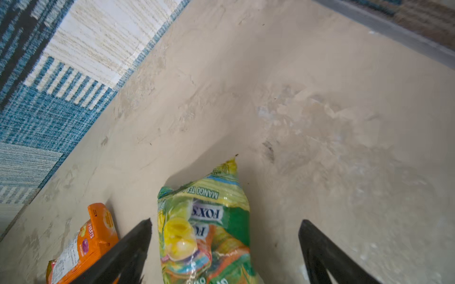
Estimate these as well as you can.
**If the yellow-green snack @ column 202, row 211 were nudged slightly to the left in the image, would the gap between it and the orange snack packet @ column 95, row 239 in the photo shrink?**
yes

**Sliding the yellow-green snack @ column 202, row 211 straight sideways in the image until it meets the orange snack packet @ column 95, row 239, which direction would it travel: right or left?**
left

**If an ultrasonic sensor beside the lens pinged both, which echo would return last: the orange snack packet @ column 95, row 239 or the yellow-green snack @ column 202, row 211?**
the orange snack packet

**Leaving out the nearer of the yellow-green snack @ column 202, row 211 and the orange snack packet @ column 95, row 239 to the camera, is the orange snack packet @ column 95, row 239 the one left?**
yes

